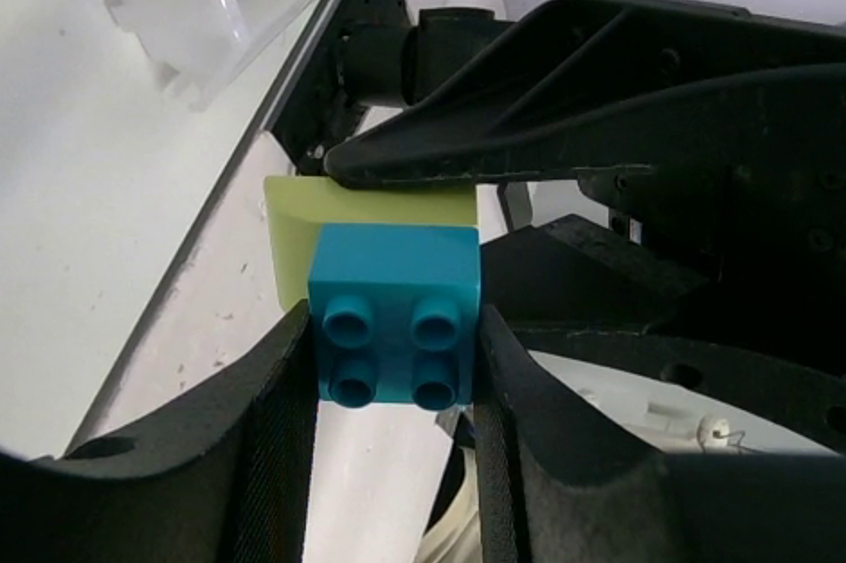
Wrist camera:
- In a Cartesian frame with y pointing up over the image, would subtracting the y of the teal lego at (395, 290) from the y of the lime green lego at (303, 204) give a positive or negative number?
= positive
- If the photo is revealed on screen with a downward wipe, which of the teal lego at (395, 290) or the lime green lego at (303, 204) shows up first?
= the lime green lego
